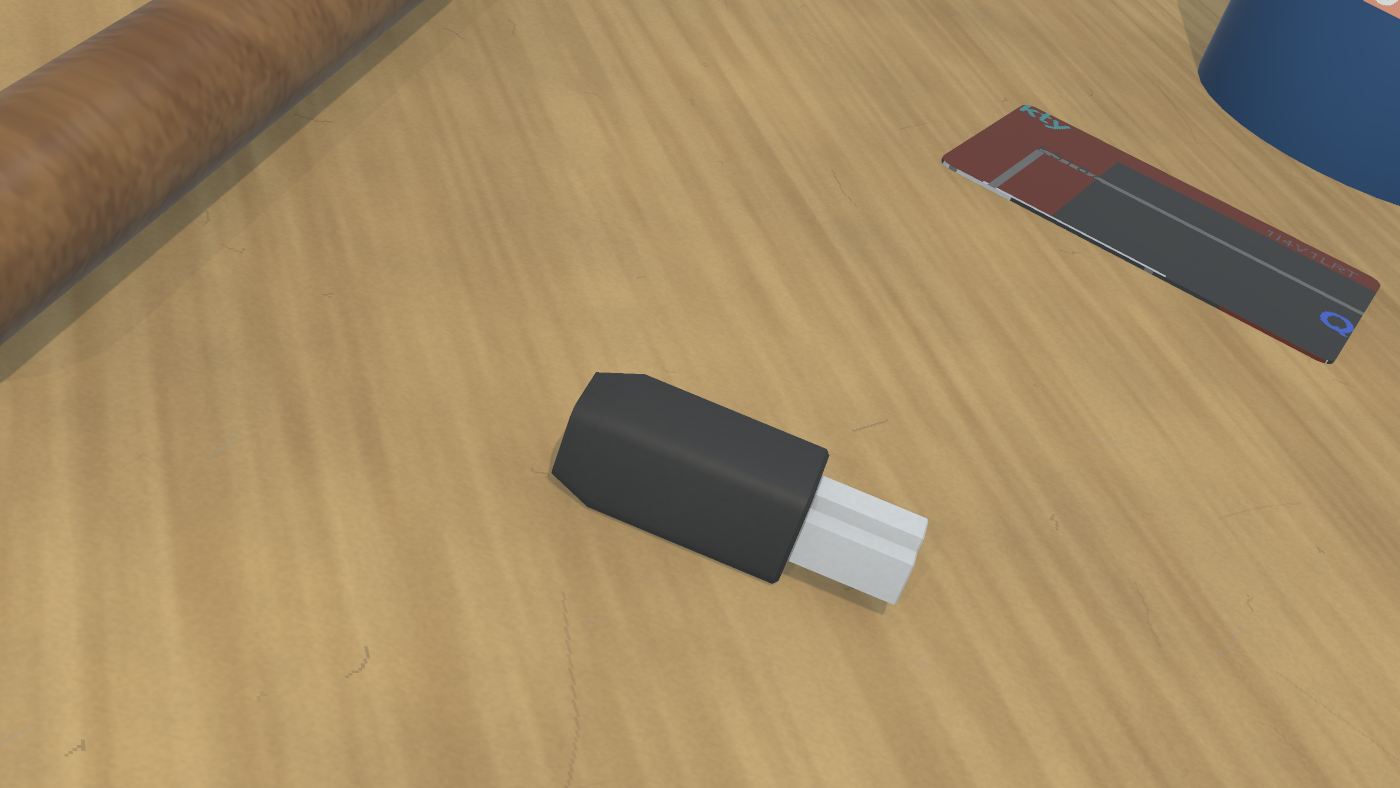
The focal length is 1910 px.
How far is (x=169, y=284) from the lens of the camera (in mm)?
261

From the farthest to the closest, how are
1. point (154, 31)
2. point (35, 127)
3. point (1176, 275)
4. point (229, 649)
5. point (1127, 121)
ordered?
point (1127, 121) → point (1176, 275) → point (154, 31) → point (35, 127) → point (229, 649)

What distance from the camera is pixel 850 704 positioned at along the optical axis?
9.09 inches

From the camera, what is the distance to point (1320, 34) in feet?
1.460

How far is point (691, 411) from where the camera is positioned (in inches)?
9.71

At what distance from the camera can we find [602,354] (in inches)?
11.06

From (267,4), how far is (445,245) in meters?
0.044

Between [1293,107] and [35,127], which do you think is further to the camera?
[1293,107]

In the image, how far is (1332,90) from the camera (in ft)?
1.462

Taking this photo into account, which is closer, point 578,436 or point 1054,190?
point 578,436

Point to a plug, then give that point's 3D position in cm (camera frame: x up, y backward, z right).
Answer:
(729,487), at (-1.2, -23.9, 0.4)

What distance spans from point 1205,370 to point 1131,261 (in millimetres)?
37

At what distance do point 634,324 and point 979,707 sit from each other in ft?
0.280

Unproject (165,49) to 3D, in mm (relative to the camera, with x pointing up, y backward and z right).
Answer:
(47, -260, -73)

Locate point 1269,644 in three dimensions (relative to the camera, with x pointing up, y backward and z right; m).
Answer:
(-0.036, -0.272, 0.081)

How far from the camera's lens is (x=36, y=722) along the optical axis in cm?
18.9

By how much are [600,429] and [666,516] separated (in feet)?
0.047

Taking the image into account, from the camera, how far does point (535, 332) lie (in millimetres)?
280
